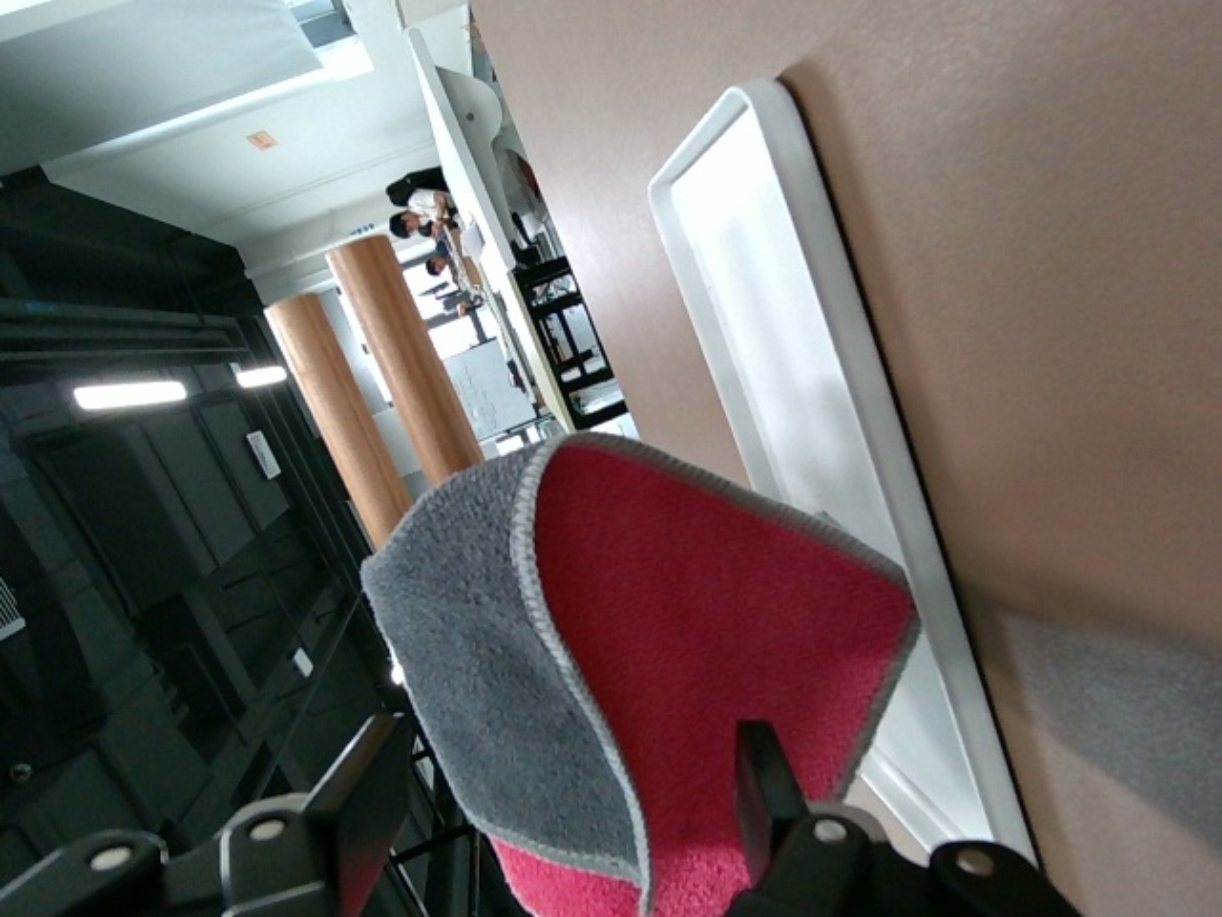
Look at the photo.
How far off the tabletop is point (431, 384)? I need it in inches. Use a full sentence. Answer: Point (431, 384) is 3.6 inches above the tabletop.
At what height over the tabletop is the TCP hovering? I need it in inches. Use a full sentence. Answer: To bring its tips level with the tabletop, the hand must descend 3.7 inches.
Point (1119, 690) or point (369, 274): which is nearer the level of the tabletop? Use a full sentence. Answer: Of point (1119, 690) and point (369, 274), point (1119, 690) is lower.
